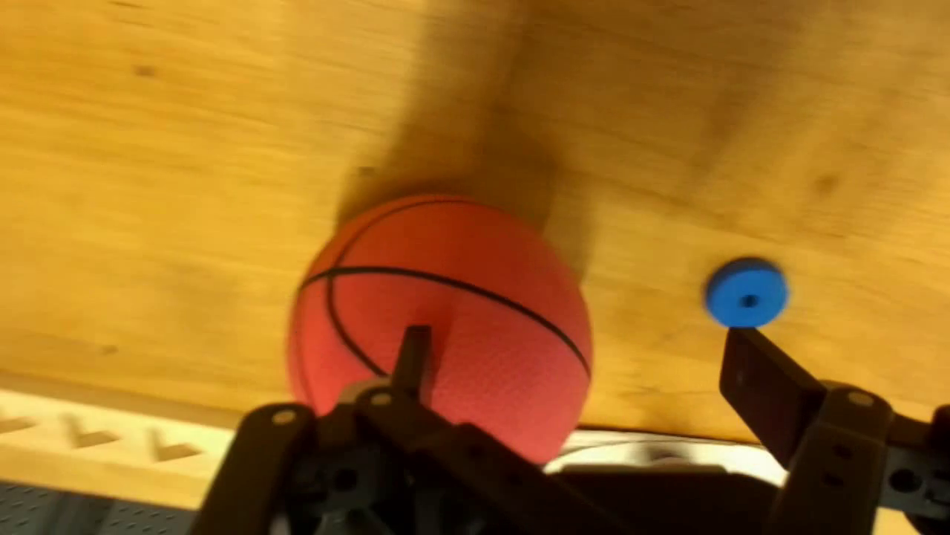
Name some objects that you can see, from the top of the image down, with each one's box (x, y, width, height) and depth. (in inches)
1. red basketball: [288, 195, 304, 268]; 6.9 in
2. blue round disc: [705, 258, 83, 70]; 10.3 in
3. light wooden strip: [0, 374, 241, 134]; 13.6 in

